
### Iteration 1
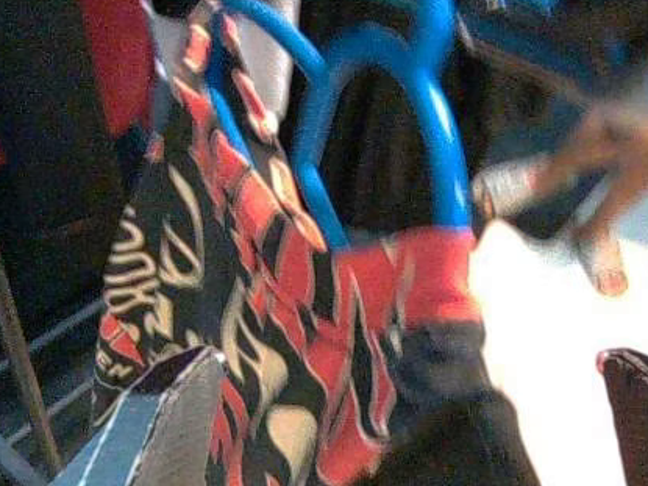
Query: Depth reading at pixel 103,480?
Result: 7.2 centimeters.
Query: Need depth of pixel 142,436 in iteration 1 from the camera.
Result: 7.8 centimeters.

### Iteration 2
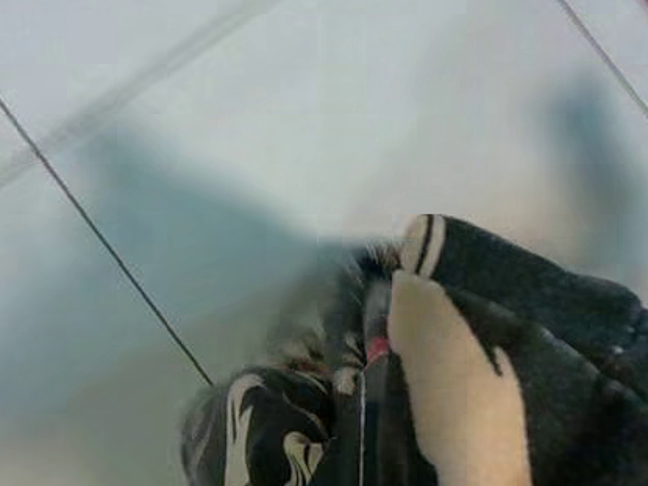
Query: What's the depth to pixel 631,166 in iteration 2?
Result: 72.2 centimeters.
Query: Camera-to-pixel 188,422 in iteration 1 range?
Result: 8.9 centimeters.
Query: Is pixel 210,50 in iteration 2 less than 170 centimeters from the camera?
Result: Yes.
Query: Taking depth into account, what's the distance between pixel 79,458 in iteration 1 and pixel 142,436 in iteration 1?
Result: 0.7 centimeters.
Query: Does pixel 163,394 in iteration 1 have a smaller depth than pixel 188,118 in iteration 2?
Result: Yes.
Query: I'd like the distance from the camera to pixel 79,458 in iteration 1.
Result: 7.6 centimeters.
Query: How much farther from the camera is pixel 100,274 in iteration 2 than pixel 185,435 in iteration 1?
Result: 60.1 centimeters.
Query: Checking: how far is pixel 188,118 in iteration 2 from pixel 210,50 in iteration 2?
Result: 7.9 centimeters.
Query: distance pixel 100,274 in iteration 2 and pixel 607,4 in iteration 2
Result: 65.8 centimeters.
